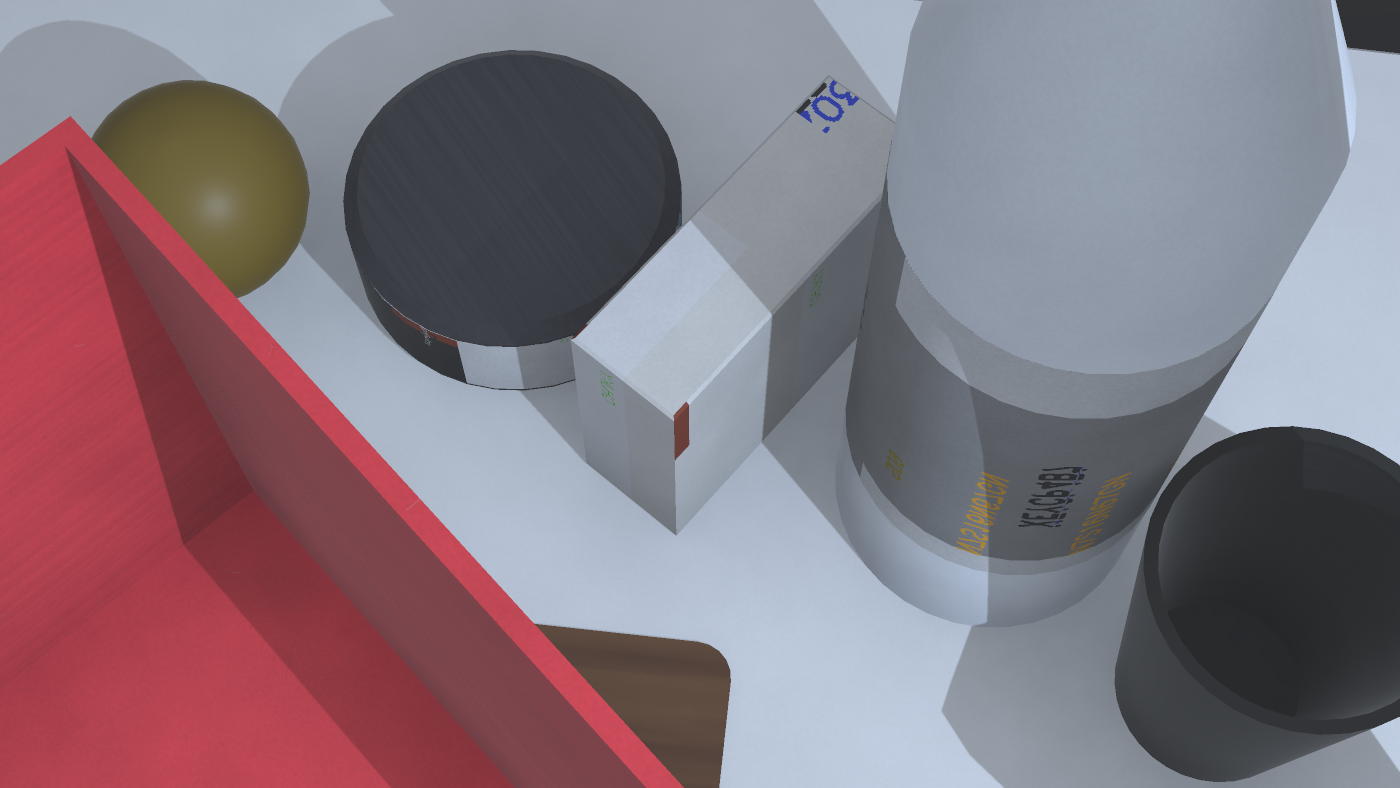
**distance camera the can at (507, 211)
Use cm.**
Approximately 50.5cm

**What is the distance between the cup at (1265, 605) and the can at (507, 211), measured point to point? Use cm.**
Approximately 20.8cm

**From this vantage point, how far off is the ball at (214, 174)? Use cm.**
Approximately 48.8cm

